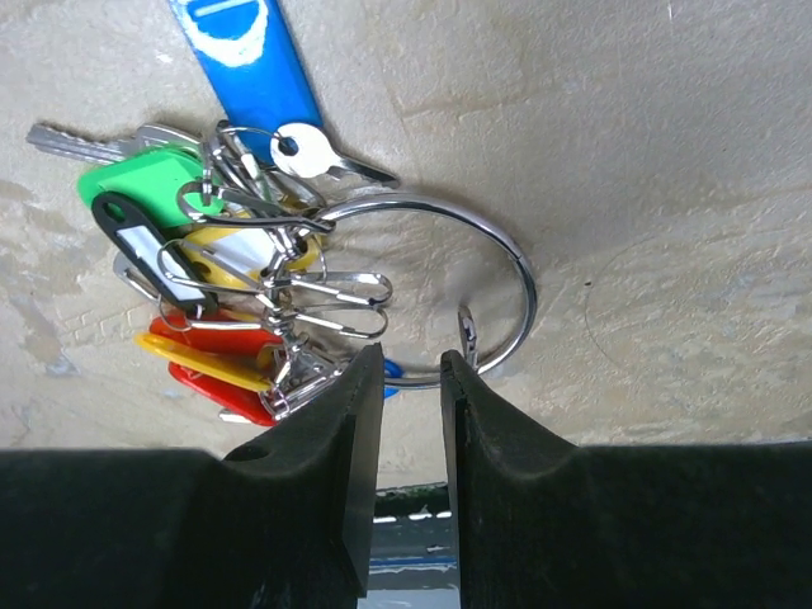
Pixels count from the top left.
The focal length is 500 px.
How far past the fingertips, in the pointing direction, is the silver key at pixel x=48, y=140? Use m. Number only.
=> 0.039
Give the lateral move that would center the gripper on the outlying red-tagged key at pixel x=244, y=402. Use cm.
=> left 6.2
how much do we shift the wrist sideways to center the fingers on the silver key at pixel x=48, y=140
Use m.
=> left 0.098
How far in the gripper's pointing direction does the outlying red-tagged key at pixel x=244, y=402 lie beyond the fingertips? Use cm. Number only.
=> 0.8
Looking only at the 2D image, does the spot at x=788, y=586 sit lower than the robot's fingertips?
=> yes
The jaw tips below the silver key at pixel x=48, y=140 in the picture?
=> yes
